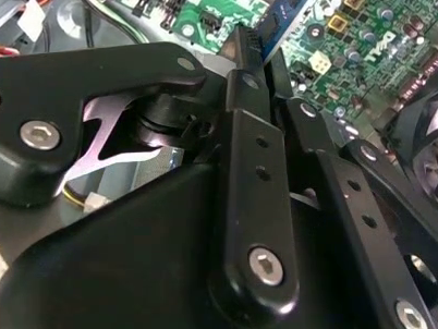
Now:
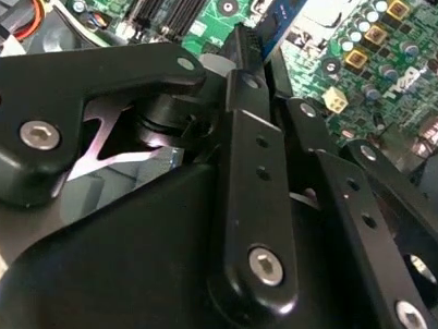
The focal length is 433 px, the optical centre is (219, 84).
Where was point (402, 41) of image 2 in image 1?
[379, 7]
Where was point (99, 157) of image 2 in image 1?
on the gripper
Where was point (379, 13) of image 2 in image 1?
out of view
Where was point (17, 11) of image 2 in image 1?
out of view
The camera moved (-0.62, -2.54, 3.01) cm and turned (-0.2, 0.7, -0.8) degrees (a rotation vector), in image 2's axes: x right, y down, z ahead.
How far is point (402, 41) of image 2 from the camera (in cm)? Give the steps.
In image 1: (379, 7)
Lens distortion: small
Without the rotation = (379, 7) rotated by (0.2, -0.7, 0.8) degrees = (374, 8)
Shift in y = 8 - 41 = -33 px
Pixels from centre = 8 - 84 = -76 px
Depth = (focal length · move down - pixels from centre · move ahead) / shift = (433 · (-2.54) - (-76) · 3.01) / (-33) = (-1099.82 - (-228.76)) / (-33) = -871.06 / (-33) = 26.4 cm
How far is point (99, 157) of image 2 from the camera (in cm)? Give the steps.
In image 1: it moves with the camera, so can't triangulate
Depth ≈ 9.9 cm
